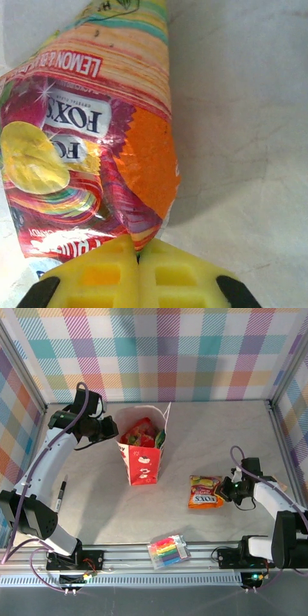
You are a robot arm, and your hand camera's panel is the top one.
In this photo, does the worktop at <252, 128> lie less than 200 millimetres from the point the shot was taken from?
Yes
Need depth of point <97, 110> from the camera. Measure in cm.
7.4 centimetres
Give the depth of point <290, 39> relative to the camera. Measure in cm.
7.5 centimetres
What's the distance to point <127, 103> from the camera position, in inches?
2.9 inches
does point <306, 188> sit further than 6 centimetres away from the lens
Yes
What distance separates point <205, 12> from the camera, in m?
0.084 metres
